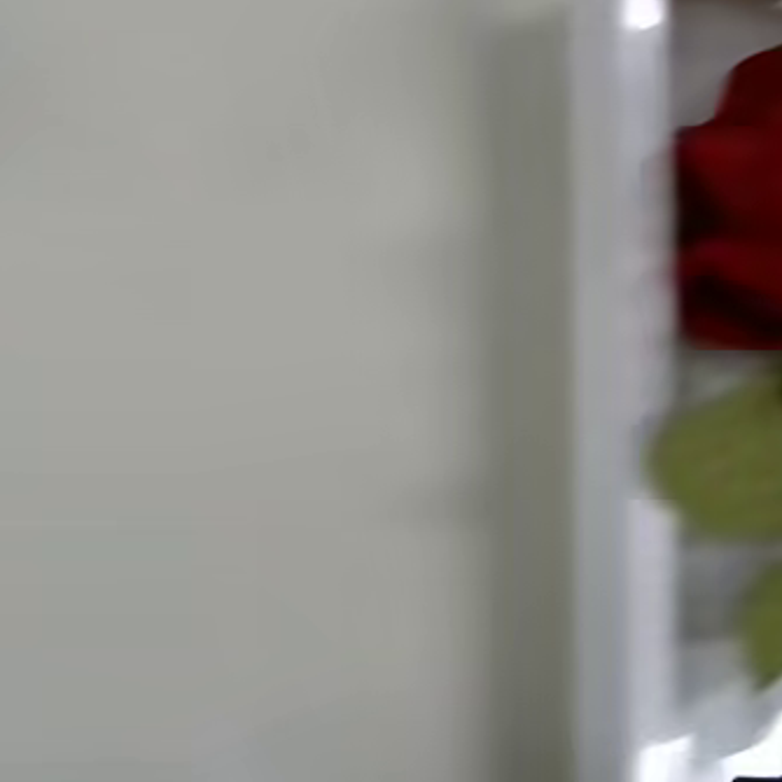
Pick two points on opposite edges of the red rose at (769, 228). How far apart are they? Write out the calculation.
Physical span ≈ 6.9 cm
Opposite edges: (769, 52), (769, 348)
Span in the image = 348 - 52 = 296 px
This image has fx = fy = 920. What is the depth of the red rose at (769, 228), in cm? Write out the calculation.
Depth = focal length * physical span / span in the image = 920 * 6.9 / 296 = 21.4 cm
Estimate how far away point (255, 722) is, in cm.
24.6
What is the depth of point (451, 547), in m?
0.249
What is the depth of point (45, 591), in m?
0.238
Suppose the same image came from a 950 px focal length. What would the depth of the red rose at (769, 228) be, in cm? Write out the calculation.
Depth = focal length * physical span / span in the image = 950 * 6.9 / 296 = 22.1 cm
